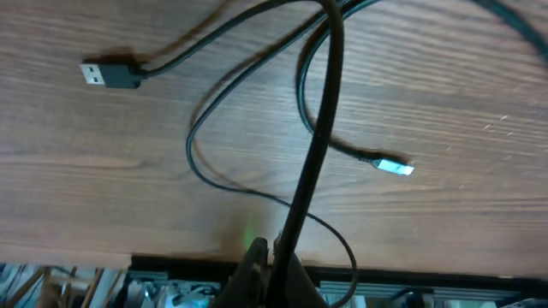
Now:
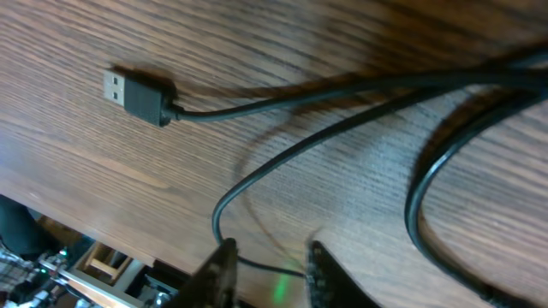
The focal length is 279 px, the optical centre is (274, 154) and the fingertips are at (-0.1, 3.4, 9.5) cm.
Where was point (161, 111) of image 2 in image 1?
[132, 77]
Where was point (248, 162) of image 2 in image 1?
[198, 116]
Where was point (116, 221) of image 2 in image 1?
[88, 226]
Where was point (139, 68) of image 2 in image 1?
[105, 54]
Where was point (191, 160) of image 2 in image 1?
[157, 129]
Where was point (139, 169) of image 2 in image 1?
[113, 155]
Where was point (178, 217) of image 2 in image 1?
[151, 191]
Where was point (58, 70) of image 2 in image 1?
[37, 84]
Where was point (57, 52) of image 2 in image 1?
[38, 70]
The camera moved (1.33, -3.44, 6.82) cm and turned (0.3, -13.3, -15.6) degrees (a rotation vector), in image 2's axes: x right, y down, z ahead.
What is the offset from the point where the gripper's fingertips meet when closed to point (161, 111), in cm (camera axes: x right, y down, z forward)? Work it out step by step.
Match in image 1: (132, 77)
Lens distortion: small
With the camera's turn undone = (132, 77) rotated by (-0.3, 13.3, 15.6) degrees = (228, 60)
Disparity in x = 228 - 161 = 67 px
Pixels from centre = 228 - 274 = -46 px
Depth = (focal length * move right - pixels from centre * move ahead) / disparity = (279 * 1.33 - (-46) * 6.82) / 67 = (371.07 - (-313.72)) / 67 = 684.79 / 67 = 10.2 cm
Right of the camera = (x - centre x) * depth / focal length = (161 - 274) * 10.2 / 279 = -4.1 cm
Down from the camera = (y - centre y) * depth / focal length = (111 - 154) * 10.2 / 279 = -1.6 cm
From the fingertips = (right, down, depth) - fingertips = (-4.1, -1.6, 10.2) - (-0.1, 3.4, 9.5) = (-4.0, -5.0, 0.7) cm
Would the fingertips close on that exact spot? no
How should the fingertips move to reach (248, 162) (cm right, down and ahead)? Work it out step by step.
Match in image 1: (198, 116)
Lens distortion: small
With the camera's turn undone = (198, 116) rotated by (-0.3, 13.3, 15.6) degrees = (276, 109)
Disparity in y = 109 - 162 = -53 px
Pixels from centre = 109 - 154 = -45 px
Depth = (focal length * move down - pixels from centre * move ahead) / disparity = (279 * (-3.44) - (-45) * 6.82) / (-53) = (-959.76 - (-306.9)) / (-53) = -652.86 / (-53) = 12.3 cm
Right of the camera = (x - centre x) * depth / focal length = (248 - 274) * 12.3 / 279 = -1.1 cm
Down from the camera = (y - centre y) * depth / focal length = (162 - 154) * 12.3 / 279 = 0.4 cm
From the fingertips = (right, down, depth) - fingertips = (-1.1, 0.4, 12.3) - (-0.1, 3.4, 9.5) = (-1.0, -3.0, 2.8) cm
Would the fingertips close on that exact spot? no
